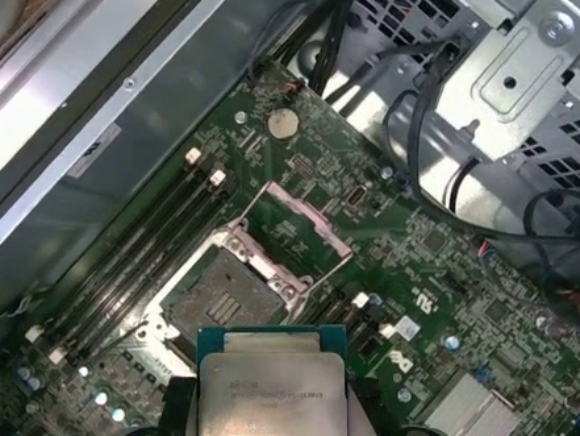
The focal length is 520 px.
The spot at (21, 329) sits 322 mm from the camera.
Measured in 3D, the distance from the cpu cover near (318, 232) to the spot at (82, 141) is 184 mm.
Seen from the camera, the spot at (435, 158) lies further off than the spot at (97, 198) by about 84 mm.
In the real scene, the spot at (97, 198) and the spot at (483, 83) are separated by 208 mm, point to point.
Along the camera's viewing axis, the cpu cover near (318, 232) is 337 mm out.
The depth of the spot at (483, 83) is 265 mm.
